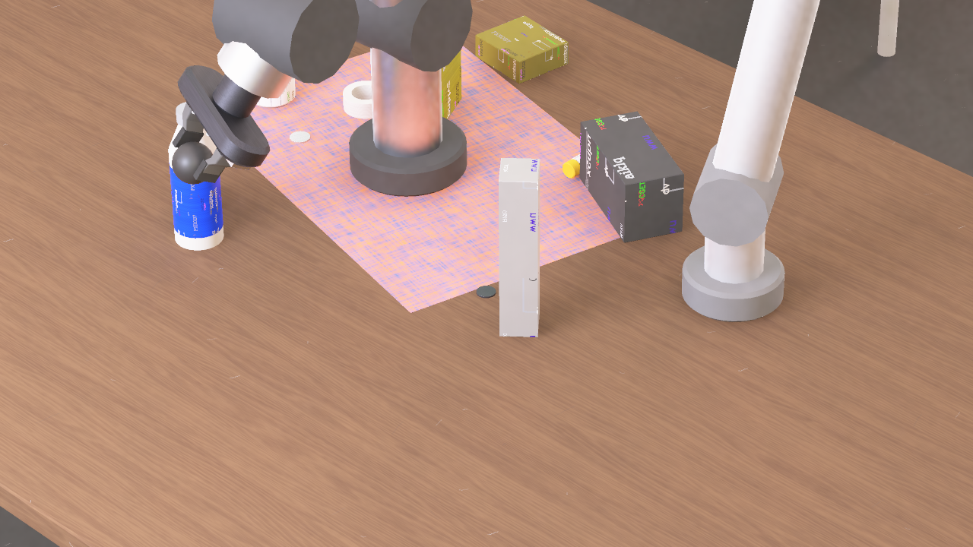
- how far between the coin near [299, 137] and the box near [521, 49]
No need to be exact.
- around 0.3 metres
- I want to know how far point [909, 244] is from point [755, 298]. No need to be exact.
- around 0.2 metres
- By what amount is point [968, 134] deeper than point [909, 244]? No need to be exact.
- around 1.5 metres
- How far is point [968, 134] from point [378, 36]? No need to be exact.
- around 1.7 metres
- How far is point [632, 450] away from point [205, 188]? No need to be exact.
- around 0.6 metres
- Please report the distance between the lens and the coin near [299, 137]. No need to be exact.
- around 3.5 metres
- For this image, determine the depth of the box near [521, 49]. No need to be exact.
- around 3.6 metres
